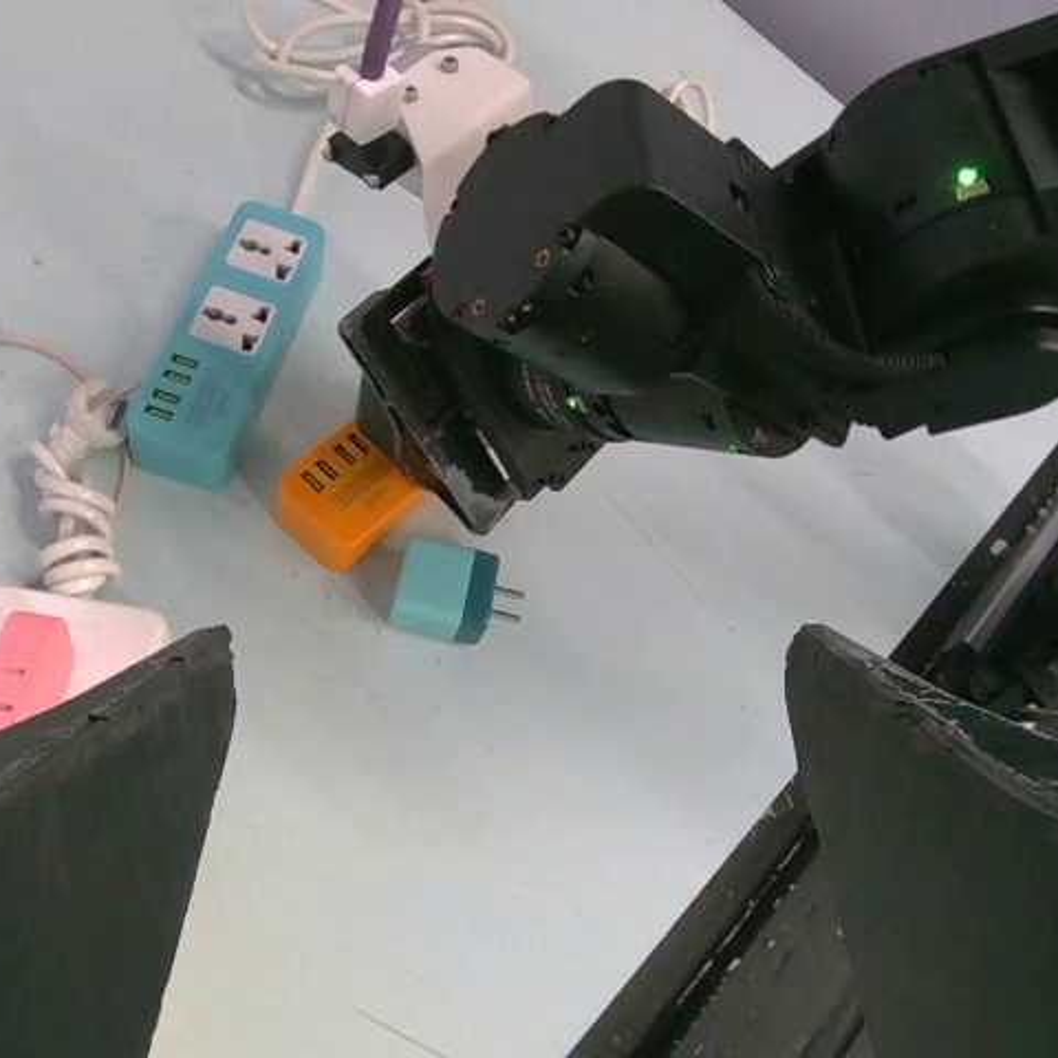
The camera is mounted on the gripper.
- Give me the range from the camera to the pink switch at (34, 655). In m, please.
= 0.319
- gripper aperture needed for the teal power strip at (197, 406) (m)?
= 0.053
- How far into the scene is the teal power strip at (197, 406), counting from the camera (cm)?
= 44.2
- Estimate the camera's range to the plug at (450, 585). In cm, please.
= 43.8
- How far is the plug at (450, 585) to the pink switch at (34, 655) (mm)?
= 179
